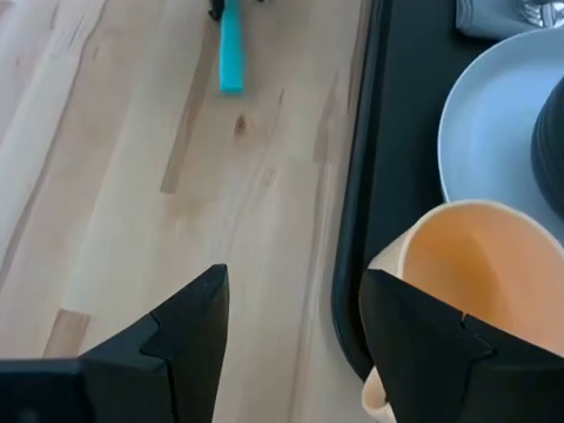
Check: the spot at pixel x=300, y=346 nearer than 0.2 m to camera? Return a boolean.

False

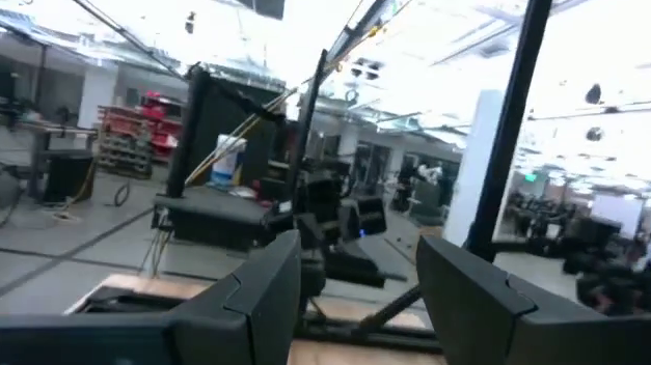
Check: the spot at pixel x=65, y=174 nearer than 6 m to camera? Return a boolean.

True

